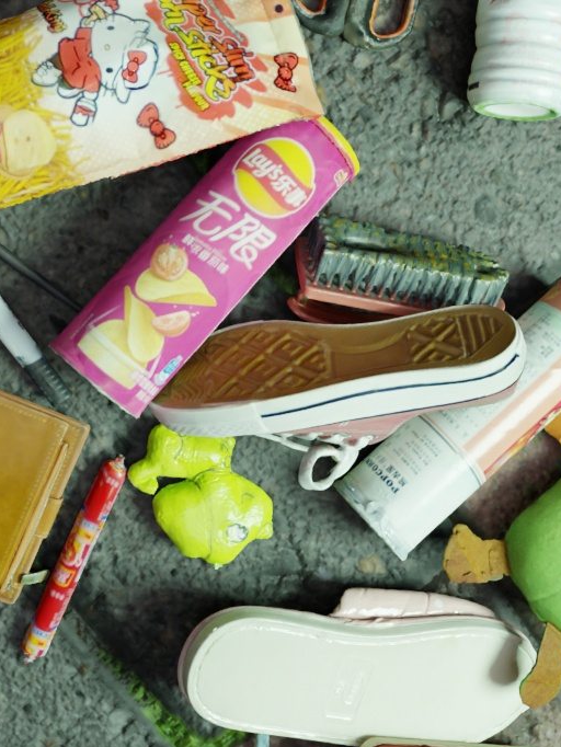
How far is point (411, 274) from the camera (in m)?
0.638
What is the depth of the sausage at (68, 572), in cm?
66.5
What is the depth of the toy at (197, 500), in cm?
67.3
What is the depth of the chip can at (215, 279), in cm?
61.8
